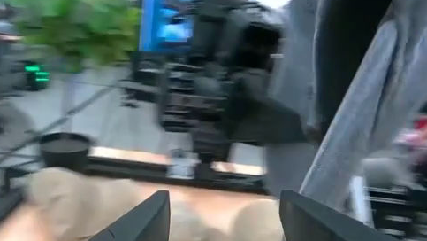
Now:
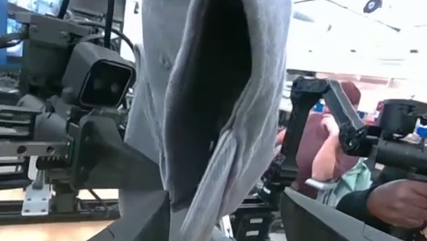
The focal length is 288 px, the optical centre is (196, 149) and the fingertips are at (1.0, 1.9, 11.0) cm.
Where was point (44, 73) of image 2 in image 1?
[204, 45]
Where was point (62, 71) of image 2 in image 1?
[217, 41]
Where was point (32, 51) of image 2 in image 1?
[197, 26]
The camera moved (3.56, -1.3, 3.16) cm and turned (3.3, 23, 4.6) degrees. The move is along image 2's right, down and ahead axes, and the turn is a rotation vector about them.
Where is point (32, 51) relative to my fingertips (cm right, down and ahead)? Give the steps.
Same point in image 1: (197, 26)
Lens distortion: too large to triangulate
Depth by eye ≈ 27.0 cm
Right of the camera ≈ -15.6 cm
Down from the camera ≈ -9.3 cm
Offset = (right, down, depth) - fingertips = (-15.6, -9.3, 27.0) - (1.0, 1.9, 11.0) = (-16.6, -11.2, 16.0) cm
Between the fingers? no
